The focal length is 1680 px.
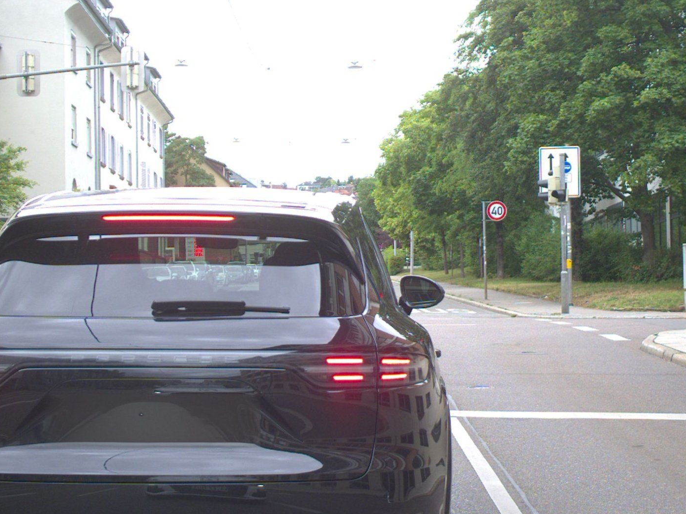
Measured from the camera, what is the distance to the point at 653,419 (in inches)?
548

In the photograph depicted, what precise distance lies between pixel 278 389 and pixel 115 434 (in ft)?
1.74

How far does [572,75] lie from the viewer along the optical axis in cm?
4430

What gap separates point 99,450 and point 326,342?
2.62 feet

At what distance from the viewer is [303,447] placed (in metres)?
5.46

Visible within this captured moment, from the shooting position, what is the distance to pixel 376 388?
5.46 m

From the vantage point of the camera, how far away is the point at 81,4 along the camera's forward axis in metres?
68.7

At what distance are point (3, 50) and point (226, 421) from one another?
64.5m

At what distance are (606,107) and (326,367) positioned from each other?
37.2 meters

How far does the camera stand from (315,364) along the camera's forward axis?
532 centimetres

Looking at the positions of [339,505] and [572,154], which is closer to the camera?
[339,505]

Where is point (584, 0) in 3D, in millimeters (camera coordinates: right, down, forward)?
(6295, -6644, 43853)

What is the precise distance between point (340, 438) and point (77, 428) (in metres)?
0.87

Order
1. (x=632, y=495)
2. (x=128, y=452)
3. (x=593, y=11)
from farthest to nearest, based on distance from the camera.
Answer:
(x=593, y=11), (x=632, y=495), (x=128, y=452)

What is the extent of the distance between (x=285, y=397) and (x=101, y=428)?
0.58 meters

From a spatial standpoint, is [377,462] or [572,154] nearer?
[377,462]

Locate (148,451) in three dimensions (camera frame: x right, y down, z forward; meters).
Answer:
(-0.62, 0.61, 5.33)

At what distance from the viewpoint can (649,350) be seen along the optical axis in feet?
72.3

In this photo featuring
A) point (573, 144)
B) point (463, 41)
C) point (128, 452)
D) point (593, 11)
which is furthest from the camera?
point (463, 41)

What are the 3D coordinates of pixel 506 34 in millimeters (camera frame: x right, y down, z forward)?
(4944, -6683, 50798)

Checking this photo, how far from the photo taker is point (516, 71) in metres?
54.0

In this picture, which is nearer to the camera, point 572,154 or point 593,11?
point 572,154

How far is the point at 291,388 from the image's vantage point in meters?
5.28
